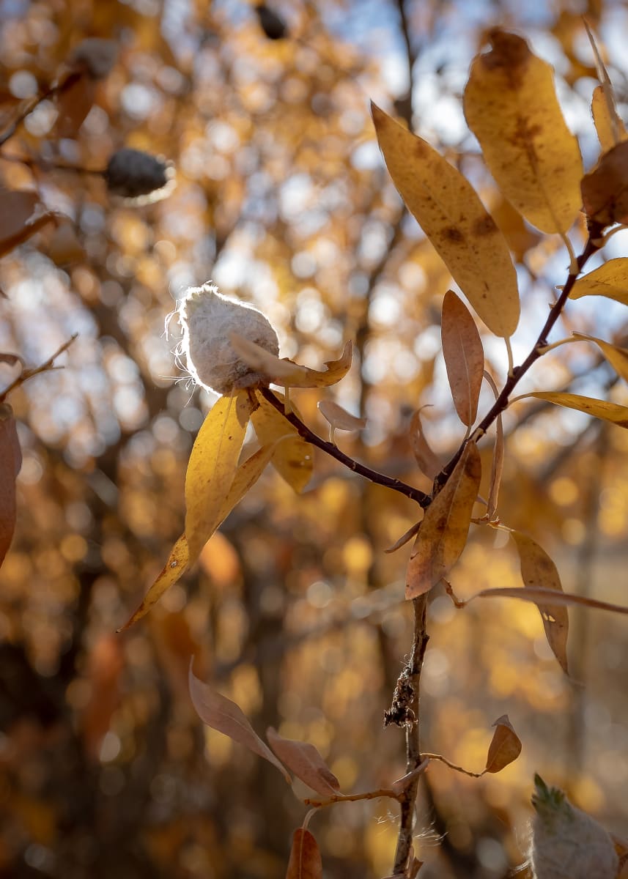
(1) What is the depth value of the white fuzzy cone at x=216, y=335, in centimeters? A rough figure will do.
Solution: Around 22 centimeters.
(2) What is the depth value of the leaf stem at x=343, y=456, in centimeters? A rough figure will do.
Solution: Around 22 centimeters.
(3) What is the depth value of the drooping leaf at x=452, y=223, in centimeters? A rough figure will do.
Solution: Around 21 centimeters.
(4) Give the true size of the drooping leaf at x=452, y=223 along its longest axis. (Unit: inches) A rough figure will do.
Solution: I make the drooping leaf at x=452, y=223 about 2 inches.
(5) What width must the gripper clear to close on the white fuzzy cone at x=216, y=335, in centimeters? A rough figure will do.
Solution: About 2 centimeters across.
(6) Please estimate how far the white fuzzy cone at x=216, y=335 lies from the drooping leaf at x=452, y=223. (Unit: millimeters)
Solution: ~54 millimeters
